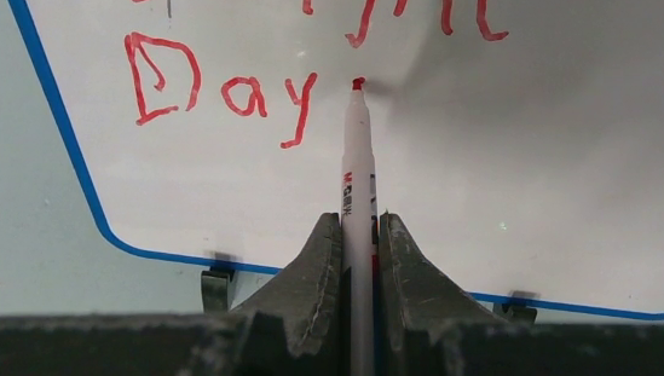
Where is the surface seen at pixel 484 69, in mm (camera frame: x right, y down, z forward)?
(50, -39, 166)

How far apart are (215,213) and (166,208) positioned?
0.074 ft

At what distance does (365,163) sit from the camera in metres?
0.150

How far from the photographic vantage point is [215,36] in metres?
0.171

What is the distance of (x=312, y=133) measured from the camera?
0.196 metres

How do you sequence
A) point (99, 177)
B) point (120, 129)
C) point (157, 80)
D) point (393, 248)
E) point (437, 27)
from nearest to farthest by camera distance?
point (393, 248)
point (437, 27)
point (157, 80)
point (120, 129)
point (99, 177)

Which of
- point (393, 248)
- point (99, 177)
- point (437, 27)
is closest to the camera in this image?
point (393, 248)

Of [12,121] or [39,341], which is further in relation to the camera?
[12,121]

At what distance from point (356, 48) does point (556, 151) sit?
84 millimetres

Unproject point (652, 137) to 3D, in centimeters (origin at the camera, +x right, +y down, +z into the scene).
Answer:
(11.3, -1.8, 17.5)

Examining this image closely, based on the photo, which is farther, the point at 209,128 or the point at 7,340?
the point at 209,128

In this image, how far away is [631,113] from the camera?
169mm

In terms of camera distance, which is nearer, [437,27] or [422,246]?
[437,27]

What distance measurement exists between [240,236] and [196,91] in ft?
0.270

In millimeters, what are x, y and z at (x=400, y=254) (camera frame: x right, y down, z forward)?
(15, 14, 108)

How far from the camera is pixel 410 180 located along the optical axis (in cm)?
20.7

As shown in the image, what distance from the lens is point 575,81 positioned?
0.164m

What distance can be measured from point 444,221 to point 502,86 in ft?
0.239

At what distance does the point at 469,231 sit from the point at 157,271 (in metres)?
0.167

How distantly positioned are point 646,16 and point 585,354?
0.148 meters

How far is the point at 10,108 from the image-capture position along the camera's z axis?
293mm

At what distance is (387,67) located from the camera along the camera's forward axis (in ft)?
0.558

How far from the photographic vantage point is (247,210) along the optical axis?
0.769 ft
